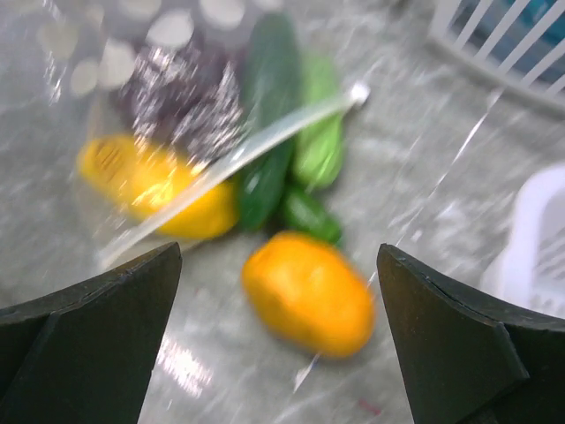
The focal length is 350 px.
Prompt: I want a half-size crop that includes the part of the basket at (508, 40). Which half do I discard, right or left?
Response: left

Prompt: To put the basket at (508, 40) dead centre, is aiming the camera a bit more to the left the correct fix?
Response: no

